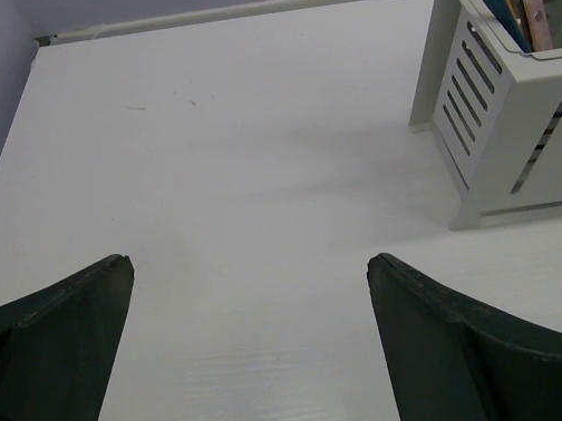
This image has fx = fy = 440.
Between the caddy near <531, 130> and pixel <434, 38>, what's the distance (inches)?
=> approximately 4.0 inches
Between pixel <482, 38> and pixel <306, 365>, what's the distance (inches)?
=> approximately 8.2 inches
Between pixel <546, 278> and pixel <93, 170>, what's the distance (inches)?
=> approximately 14.0 inches
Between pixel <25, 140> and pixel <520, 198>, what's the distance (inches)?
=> approximately 16.5 inches
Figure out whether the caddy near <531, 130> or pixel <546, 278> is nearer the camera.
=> the caddy near <531, 130>
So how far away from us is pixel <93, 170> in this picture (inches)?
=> approximately 14.7 inches
